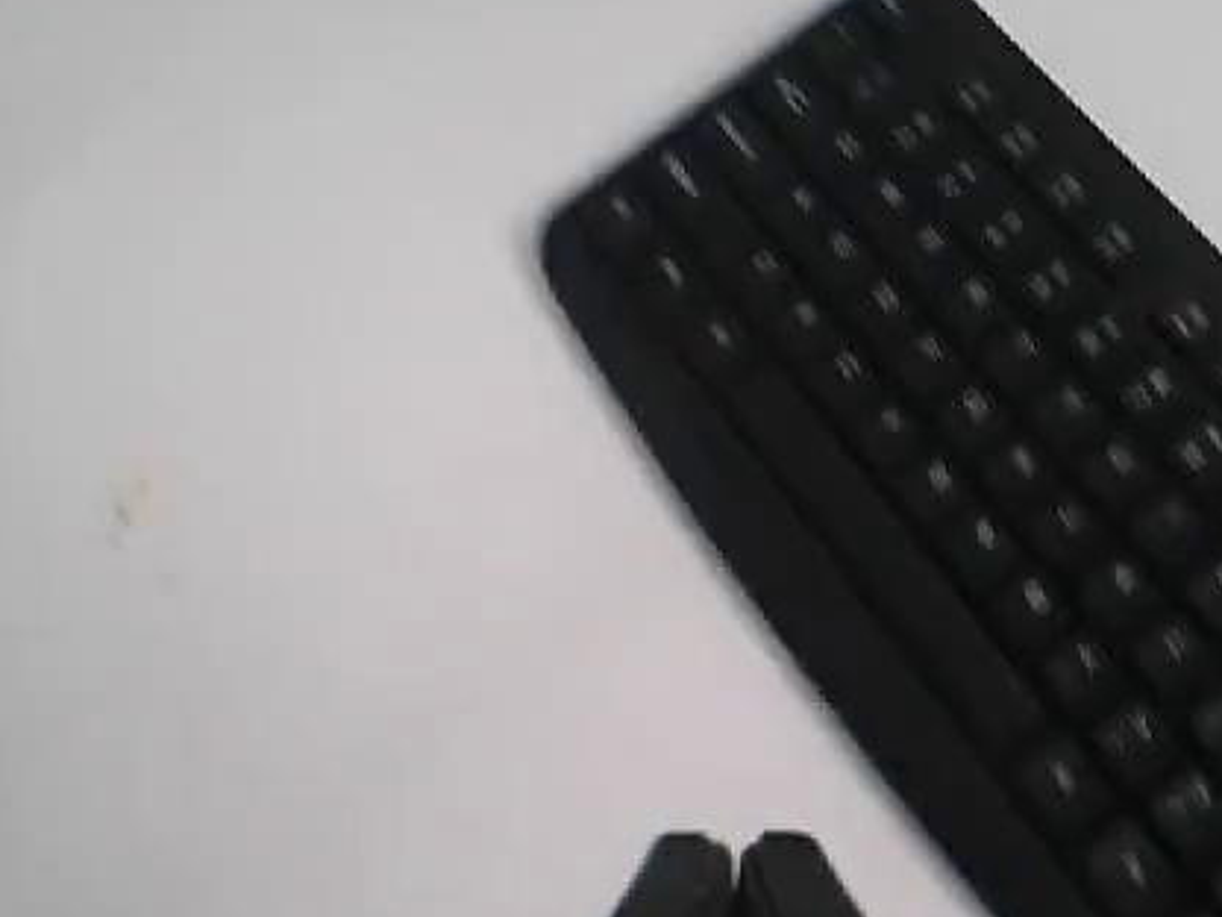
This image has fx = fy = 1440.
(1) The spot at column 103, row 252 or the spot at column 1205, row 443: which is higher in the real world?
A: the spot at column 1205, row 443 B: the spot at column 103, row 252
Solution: A: the spot at column 1205, row 443
